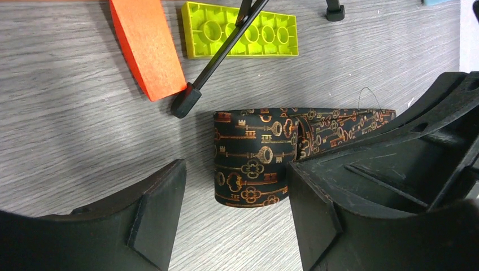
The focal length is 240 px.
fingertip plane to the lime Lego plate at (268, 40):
3.7 inches
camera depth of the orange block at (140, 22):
4.9 inches
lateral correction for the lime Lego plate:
right
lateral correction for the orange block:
left
